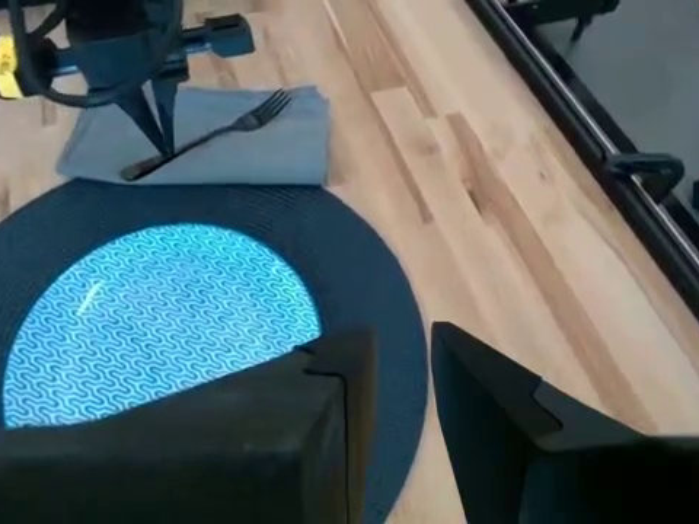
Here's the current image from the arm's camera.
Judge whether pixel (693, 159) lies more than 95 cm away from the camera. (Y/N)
Y
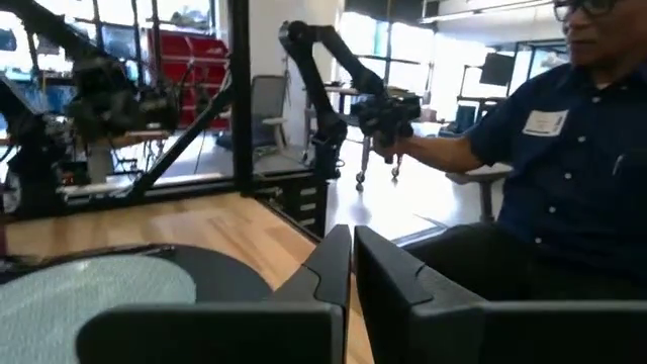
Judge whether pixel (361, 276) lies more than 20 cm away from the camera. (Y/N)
N
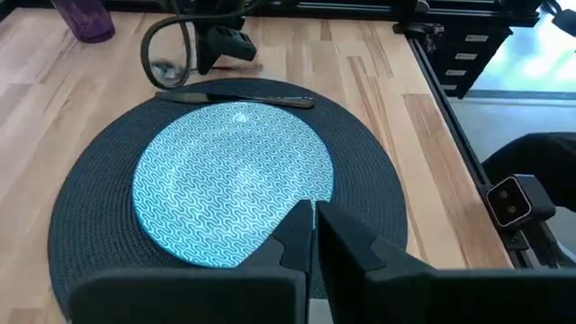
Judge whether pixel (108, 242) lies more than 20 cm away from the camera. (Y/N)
Y
